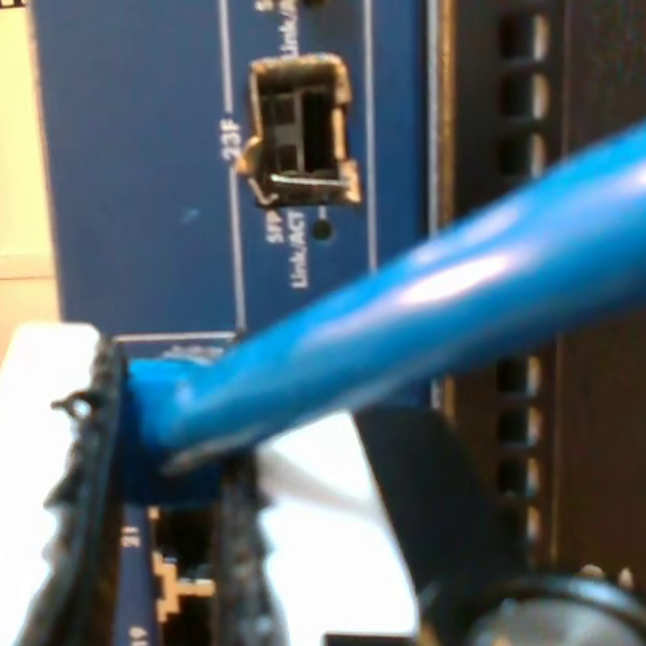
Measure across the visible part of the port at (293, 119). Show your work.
True span ≈ 1.6 cm
Edges: (288, 60), (301, 204)
Span in pixels = √((301 − 288)² + (204 − 60)²) = 145 px
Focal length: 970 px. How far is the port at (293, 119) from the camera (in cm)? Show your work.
Distance = focal length × true span / span in pixels = 970 × 1.6 / 145 = 10.7 cm
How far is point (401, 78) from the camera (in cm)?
10.6
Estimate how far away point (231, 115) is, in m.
0.109
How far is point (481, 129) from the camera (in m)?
0.097
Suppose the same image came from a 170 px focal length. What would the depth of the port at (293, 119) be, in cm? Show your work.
Distance = focal length × true span / span in pixels = 170 × 1.6 / 145 = 1.9 cm
